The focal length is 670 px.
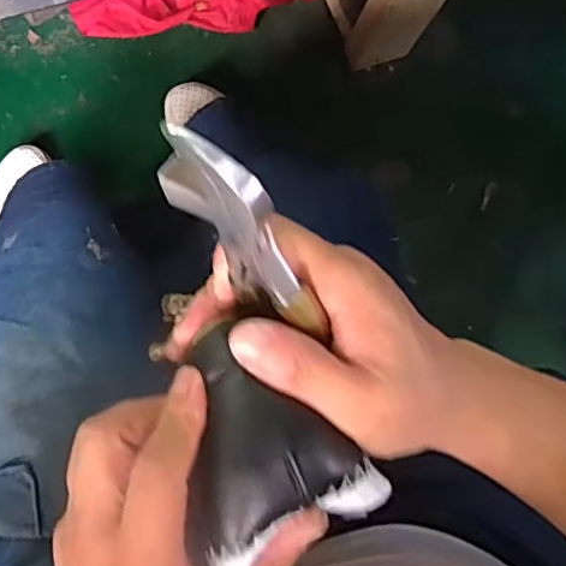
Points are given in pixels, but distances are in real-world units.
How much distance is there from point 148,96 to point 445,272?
1.834ft

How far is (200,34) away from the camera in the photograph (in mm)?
1099

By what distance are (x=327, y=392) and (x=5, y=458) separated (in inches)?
10.76

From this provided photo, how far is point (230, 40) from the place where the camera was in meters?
1.107

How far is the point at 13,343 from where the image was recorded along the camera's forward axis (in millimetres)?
469

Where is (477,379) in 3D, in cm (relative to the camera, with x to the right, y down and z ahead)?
(8.0, 3.7, 31.6)

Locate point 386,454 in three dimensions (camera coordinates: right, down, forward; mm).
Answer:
(40, 68, 309)

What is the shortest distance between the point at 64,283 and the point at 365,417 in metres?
0.293

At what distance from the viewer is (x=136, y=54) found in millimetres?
1072

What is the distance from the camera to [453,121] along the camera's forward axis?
1148 millimetres

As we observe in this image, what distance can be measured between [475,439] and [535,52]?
1050 millimetres

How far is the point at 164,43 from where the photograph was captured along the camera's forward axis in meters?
1.080

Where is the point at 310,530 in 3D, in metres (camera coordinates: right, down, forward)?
(0.008, 0.093, 0.290)

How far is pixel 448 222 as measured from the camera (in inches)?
44.86

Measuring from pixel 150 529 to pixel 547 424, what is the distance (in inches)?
6.92

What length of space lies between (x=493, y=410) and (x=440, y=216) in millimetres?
857

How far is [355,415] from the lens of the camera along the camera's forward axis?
11.20 inches

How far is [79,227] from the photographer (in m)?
0.517
